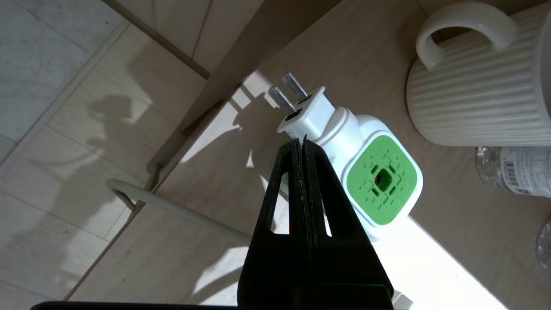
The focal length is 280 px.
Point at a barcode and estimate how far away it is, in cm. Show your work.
Position in the image: (508, 165)
Edges: (507, 161), (513, 185)
Size in pixels = √((513 − 507)² + (185 − 161)²) = 25 px
Real size ≈ 2.3 cm
Distance from the camera = focal length × real size ÷ size in pixels = 280 × 2.3 ÷ 25 = 25.8 cm
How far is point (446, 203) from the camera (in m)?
0.270
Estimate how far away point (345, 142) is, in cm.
13.0
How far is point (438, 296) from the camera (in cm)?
26.8
